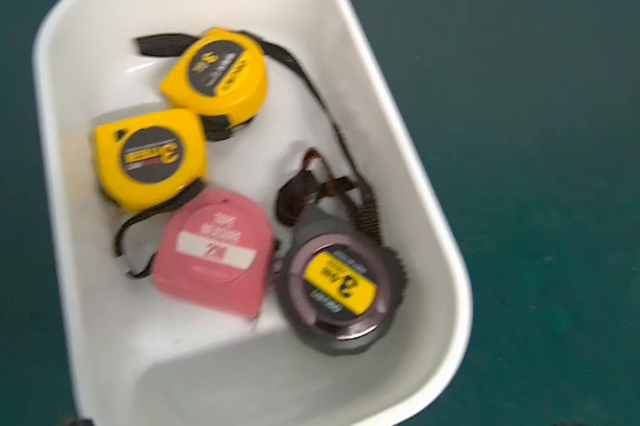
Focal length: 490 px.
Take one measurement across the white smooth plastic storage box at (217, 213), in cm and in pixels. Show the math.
Real size ≈ 16.5 cm
Endpoints: (59, 277), (409, 137)
Apparent size = √((409 - 59)² + (277 - 137)²) = 377 px
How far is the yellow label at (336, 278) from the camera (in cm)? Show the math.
Real size ≈ 3.5 cm
Endpoints: (311, 261), (371, 303)
Apparent size = √((371 - 311)² + (303 - 261)²) = 73 px
Distance = focal length × real size / apparent size = 490 × 3.5 / 73 = 23.5 cm
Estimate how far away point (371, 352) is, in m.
0.250
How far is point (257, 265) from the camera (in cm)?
25.4
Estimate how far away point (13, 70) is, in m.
0.306
